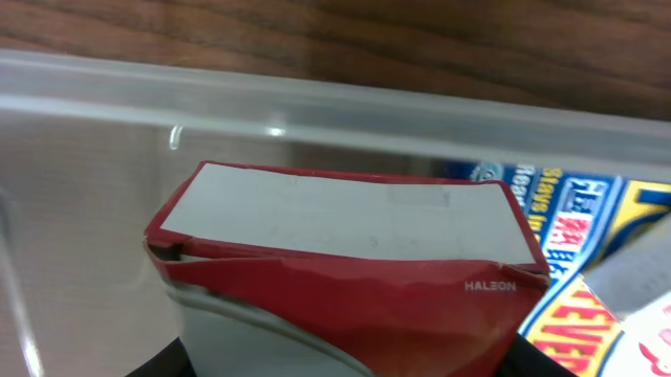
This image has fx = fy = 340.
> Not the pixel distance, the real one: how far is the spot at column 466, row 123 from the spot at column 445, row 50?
~2.8 cm
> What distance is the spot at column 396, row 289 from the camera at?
~5.8 cm
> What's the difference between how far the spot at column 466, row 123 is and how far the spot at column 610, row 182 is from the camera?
~2.6 cm
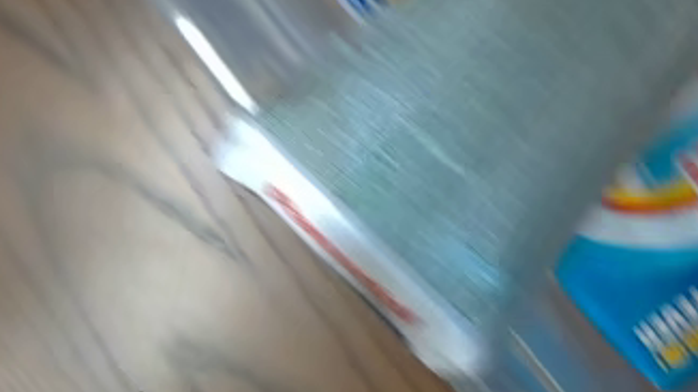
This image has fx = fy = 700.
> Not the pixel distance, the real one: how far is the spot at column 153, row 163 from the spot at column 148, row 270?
~4.1 cm
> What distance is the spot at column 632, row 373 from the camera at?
~19.7 cm
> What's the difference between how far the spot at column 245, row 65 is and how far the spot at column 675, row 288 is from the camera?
~4.4 cm
